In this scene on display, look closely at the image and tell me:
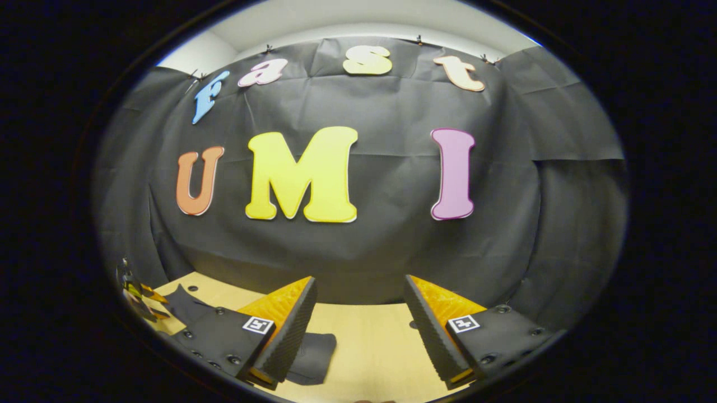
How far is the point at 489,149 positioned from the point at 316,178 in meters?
0.613

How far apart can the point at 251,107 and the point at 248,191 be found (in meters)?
0.372

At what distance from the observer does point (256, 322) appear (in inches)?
2.31

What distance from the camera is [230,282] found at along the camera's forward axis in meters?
0.538

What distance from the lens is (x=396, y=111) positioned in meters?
0.507

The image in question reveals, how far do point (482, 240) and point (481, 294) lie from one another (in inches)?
10.49

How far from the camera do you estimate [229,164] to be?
1.644ft

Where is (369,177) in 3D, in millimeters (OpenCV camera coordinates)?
(30, -91, 497)

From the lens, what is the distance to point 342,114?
50.3 cm

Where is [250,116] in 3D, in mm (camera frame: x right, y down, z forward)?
(-400, -375, 493)

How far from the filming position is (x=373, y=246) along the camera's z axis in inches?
19.90

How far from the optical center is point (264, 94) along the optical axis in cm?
48.7

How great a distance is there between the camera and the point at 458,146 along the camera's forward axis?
479 millimetres

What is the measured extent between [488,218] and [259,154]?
2.703 feet

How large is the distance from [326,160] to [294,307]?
1.529 feet

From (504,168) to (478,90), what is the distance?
15.61 inches

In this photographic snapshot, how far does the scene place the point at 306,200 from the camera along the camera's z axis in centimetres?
50.0

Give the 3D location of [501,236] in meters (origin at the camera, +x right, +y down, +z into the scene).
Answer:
(0.545, 0.131, 0.518)
